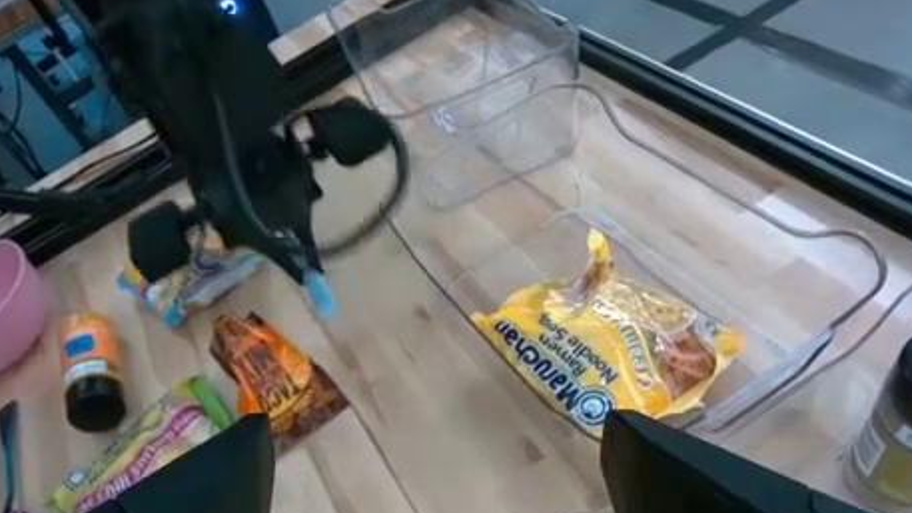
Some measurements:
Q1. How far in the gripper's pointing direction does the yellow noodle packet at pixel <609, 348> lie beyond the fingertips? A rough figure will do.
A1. 0.26 metres

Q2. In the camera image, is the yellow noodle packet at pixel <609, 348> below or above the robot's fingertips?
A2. above

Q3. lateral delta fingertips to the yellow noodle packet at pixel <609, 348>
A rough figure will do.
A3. right by 0.11 metres

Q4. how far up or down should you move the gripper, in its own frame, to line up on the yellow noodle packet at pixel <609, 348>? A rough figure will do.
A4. down by 0.08 metres

